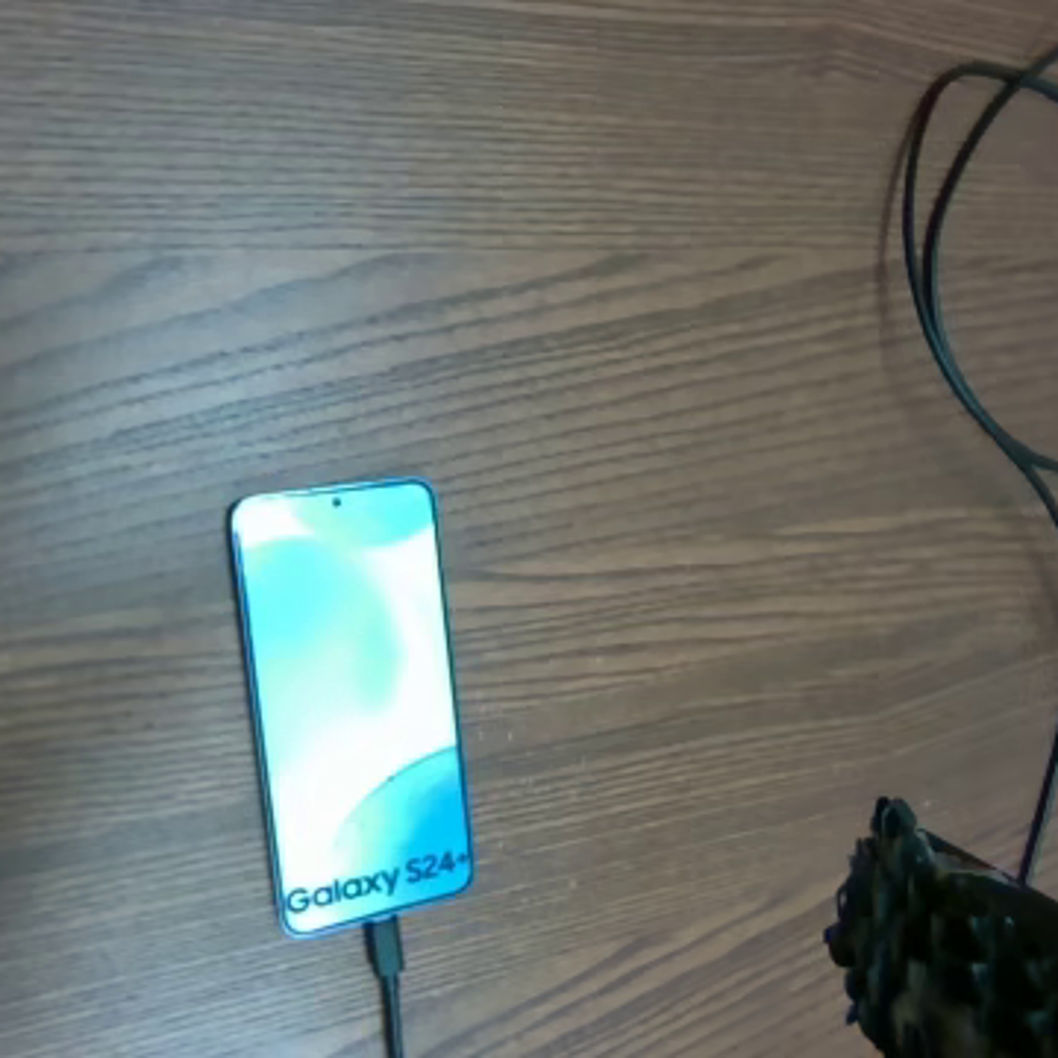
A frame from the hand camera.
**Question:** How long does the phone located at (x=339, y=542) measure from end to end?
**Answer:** 15.7 centimeters

